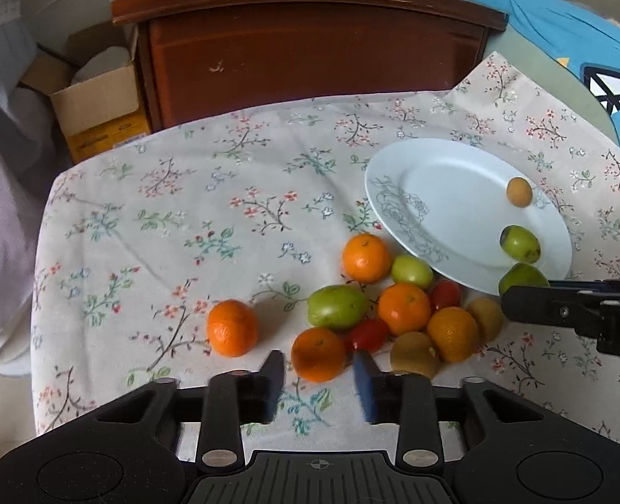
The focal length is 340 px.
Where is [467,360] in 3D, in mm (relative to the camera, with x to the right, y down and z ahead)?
(99, 67, 192)

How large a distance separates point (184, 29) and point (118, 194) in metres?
0.169

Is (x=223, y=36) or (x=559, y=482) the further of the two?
(x=223, y=36)

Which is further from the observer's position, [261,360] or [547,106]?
[547,106]

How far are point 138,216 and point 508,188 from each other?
33.8cm

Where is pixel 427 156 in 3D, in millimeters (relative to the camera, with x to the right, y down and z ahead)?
(119, -99, 328)

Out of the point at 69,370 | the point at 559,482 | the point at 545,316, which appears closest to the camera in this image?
the point at 559,482

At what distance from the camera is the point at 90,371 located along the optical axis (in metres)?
0.171

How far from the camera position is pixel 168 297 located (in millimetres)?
213

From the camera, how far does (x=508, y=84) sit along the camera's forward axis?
15.03 inches

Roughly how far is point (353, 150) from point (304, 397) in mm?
248

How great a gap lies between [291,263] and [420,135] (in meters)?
0.233

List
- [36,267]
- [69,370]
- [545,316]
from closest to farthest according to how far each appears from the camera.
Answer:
[545,316], [69,370], [36,267]

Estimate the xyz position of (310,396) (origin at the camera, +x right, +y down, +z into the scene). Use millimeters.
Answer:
(0, 79, 176)

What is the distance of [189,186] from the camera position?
0.289 m

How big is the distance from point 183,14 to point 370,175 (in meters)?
0.235

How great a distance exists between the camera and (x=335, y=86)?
38.2 cm

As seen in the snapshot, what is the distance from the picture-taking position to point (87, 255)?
23.0 cm

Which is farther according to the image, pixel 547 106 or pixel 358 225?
pixel 547 106

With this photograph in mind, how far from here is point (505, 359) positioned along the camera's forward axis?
0.635ft

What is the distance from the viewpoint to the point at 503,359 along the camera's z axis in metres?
0.194

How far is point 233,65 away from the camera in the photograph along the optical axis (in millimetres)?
314

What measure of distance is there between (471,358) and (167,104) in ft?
1.173
